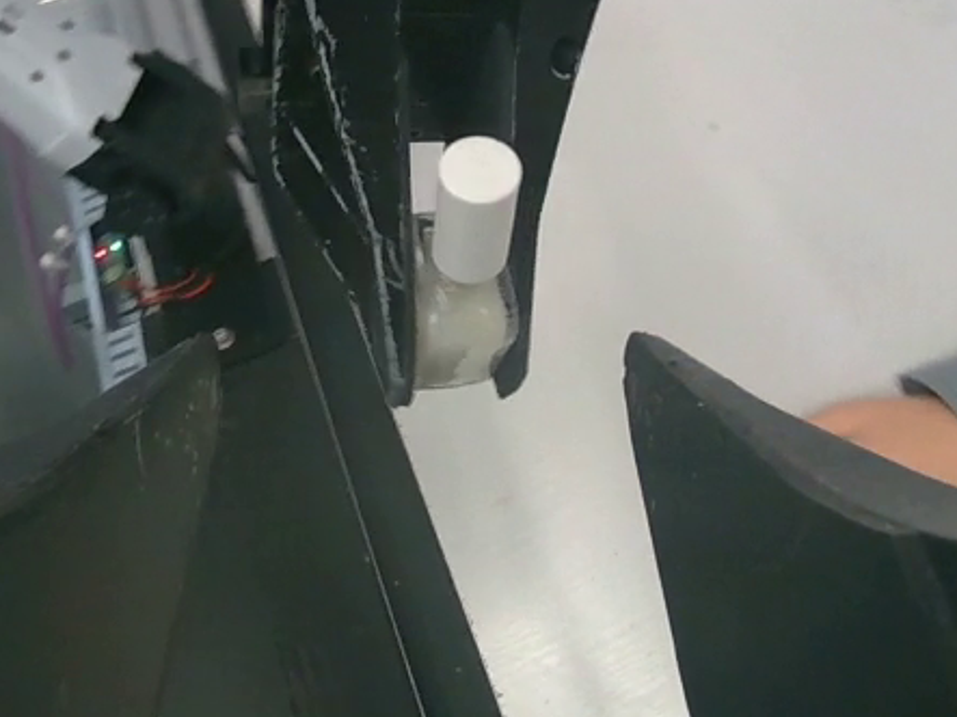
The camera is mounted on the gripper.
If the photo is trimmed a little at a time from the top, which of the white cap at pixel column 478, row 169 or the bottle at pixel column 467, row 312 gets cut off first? The white cap
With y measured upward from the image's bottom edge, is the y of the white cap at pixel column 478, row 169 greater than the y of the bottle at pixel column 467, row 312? Yes
